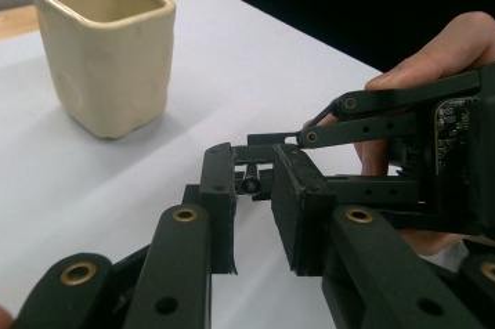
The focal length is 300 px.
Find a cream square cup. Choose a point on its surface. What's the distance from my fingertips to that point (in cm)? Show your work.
Where the fingertips would meet: pixel (249, 183), depth ≈ 11.2 cm
Cream square cup: pixel (107, 38), depth ≈ 19.3 cm
Forward = object depth - fingertip depth = 19.3 - 11.2 = 8.1 cm
Right of the fingertips ≈ -8.4 cm
Down from the fingertips ≈ -8.9 cm
Distance = √(forward² + right² + down²) = √(8.1² + (-8.4)² + (-8.9)²) = 14.7 cm
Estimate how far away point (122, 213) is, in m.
0.23
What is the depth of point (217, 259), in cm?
8.0
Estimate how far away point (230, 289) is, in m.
0.21
